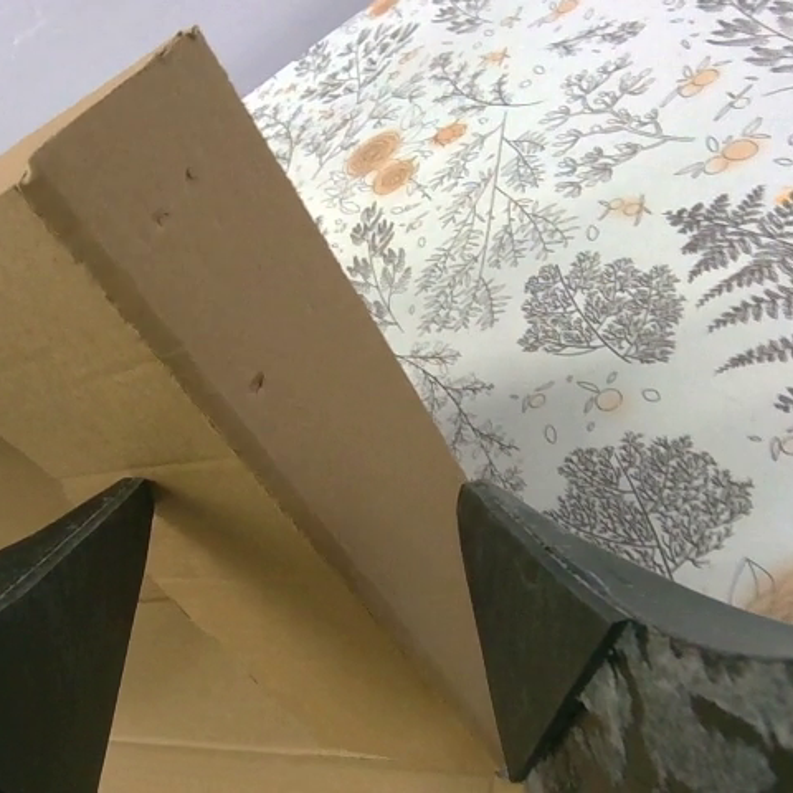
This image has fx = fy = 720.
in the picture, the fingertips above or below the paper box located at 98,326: below
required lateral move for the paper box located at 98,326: left
